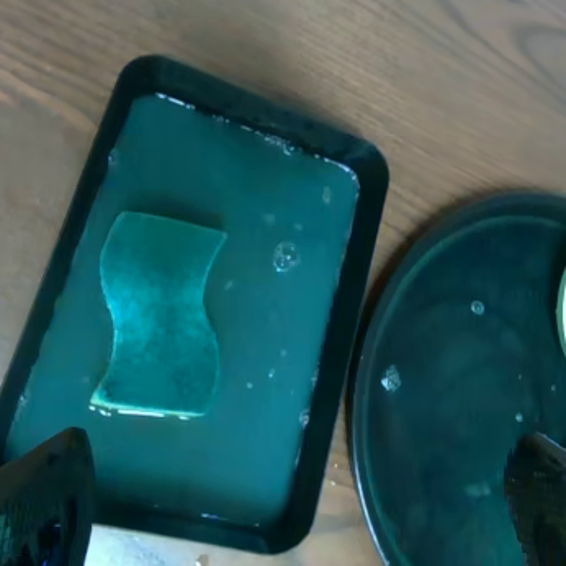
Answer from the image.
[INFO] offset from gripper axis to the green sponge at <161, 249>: left by 3.3 in and down by 2.2 in
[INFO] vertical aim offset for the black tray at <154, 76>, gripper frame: up by 1.4 in
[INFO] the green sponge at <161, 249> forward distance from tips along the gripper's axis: 8.7 in
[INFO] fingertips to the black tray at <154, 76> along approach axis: 11.5 in
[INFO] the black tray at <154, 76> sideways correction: left by 3.8 in
